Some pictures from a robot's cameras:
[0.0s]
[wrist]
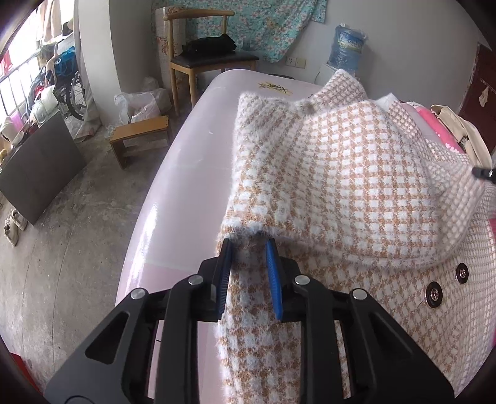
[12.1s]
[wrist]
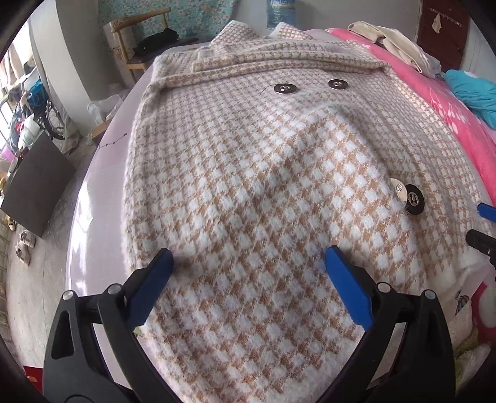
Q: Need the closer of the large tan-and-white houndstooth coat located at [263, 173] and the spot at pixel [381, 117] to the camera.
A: large tan-and-white houndstooth coat located at [263, 173]
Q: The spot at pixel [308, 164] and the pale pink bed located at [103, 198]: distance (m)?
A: 0.193
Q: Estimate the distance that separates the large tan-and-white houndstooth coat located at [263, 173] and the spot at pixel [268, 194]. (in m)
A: 0.015
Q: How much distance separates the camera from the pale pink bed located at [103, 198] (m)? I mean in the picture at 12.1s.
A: 0.152
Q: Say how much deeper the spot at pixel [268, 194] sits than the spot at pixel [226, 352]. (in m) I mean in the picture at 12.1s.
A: 0.042
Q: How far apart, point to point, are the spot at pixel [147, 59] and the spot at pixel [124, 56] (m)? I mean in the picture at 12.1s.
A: 0.330
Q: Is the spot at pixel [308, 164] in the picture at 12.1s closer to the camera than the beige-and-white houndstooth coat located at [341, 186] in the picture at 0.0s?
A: Yes.
